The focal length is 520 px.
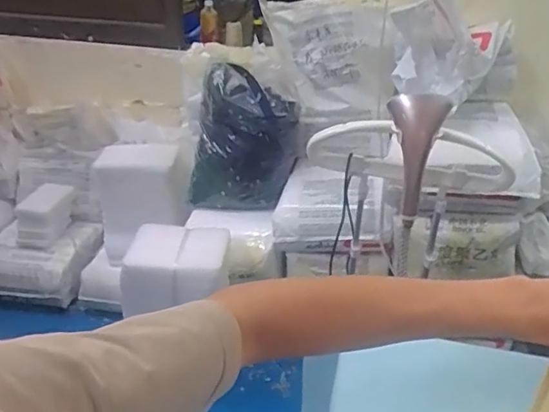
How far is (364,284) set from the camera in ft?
1.448

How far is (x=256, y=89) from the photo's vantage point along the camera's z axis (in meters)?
1.722

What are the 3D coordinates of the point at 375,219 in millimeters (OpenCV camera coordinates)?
(296, 41, 1510)

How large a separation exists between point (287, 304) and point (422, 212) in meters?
1.041

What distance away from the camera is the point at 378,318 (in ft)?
1.441

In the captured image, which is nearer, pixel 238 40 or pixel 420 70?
pixel 420 70

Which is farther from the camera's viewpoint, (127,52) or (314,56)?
(127,52)

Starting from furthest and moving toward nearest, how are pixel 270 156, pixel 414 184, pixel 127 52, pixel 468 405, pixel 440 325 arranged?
pixel 127 52
pixel 270 156
pixel 414 184
pixel 468 405
pixel 440 325

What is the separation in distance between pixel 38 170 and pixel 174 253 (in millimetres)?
1018

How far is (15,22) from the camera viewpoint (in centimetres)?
204.9

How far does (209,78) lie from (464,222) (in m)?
0.932

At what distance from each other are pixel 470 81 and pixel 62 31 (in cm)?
155.1

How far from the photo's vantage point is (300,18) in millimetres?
1650

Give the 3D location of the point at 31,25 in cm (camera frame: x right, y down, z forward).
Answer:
(-97.3, -72.3, 206.2)

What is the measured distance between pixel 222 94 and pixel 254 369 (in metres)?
0.902

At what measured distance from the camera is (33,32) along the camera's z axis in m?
2.068

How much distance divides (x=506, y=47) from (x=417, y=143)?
0.593 metres

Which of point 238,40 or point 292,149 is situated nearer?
point 292,149

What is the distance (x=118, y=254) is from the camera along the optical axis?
188.0 centimetres

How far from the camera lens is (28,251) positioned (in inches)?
75.54

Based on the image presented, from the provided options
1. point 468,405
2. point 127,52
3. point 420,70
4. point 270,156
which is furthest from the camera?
point 127,52

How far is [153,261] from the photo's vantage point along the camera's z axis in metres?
1.464

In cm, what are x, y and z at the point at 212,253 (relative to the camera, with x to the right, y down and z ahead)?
(-17.7, 13.5, 146.9)
